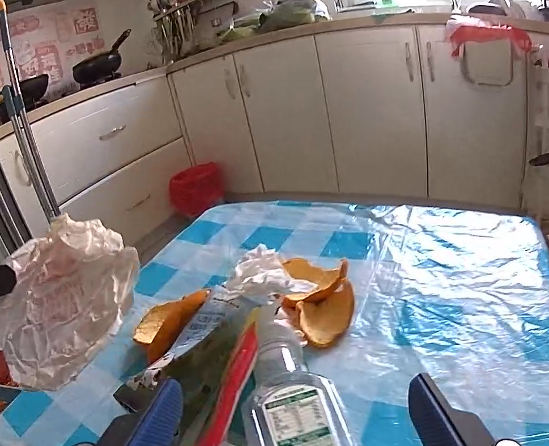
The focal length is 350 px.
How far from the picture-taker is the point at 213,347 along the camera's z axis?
0.230 m

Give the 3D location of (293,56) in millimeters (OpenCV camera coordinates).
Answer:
(62, -656, 1251)

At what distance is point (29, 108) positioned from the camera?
44.98 inches

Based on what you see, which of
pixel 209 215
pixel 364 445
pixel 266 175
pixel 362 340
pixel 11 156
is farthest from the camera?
pixel 266 175

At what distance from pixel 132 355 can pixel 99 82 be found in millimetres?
1587

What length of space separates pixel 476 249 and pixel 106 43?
2180 mm

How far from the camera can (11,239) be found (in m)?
0.577

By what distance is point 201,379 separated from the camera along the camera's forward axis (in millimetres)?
224

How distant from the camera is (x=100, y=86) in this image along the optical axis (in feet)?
4.042

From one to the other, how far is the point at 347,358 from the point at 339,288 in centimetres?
6.7

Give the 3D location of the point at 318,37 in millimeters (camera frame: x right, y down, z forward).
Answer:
(150, -706, 1169)

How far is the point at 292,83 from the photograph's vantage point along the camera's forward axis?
1315 mm

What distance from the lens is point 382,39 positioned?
3.489 ft

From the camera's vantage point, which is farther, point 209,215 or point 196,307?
point 209,215

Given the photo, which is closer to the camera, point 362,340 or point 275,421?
point 275,421

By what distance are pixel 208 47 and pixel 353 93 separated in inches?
39.71

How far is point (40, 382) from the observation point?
150mm

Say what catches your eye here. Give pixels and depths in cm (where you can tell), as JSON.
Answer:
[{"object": "white tissue", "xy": [262, 266], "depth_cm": 27.7}, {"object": "clear bottle", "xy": [307, 433]}]
